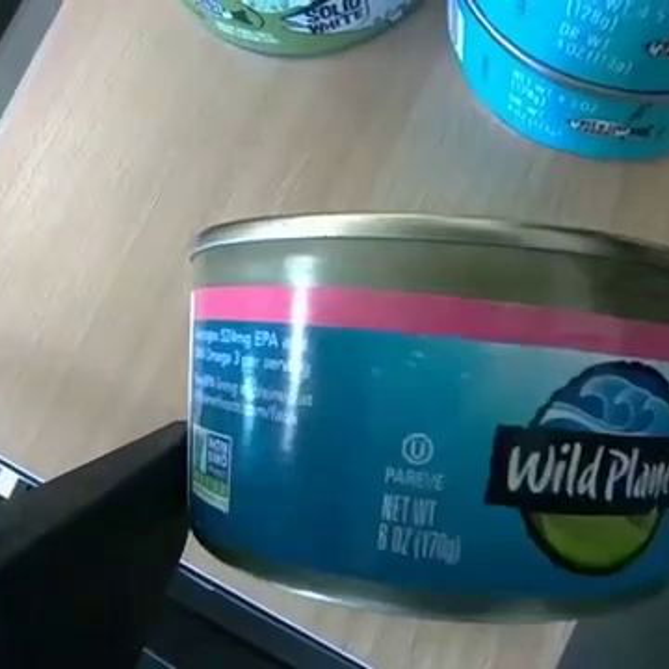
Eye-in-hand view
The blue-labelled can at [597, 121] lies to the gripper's right.
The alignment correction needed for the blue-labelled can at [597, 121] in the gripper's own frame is 38 millimeters to the right and 56 millimeters up.
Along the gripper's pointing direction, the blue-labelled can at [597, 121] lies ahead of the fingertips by 43 millimeters.
